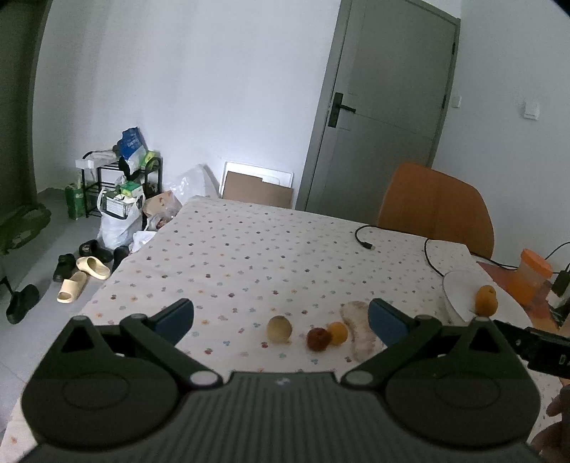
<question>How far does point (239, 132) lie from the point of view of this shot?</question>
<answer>approx. 1.60 meters</answer>
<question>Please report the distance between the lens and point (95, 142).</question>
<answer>approx. 1.59 meters</answer>
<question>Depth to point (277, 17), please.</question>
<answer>approx. 1.24 meters</answer>
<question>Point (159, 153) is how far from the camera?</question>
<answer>approx. 1.65 meters</answer>
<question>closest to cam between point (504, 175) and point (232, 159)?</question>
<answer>point (504, 175)</answer>
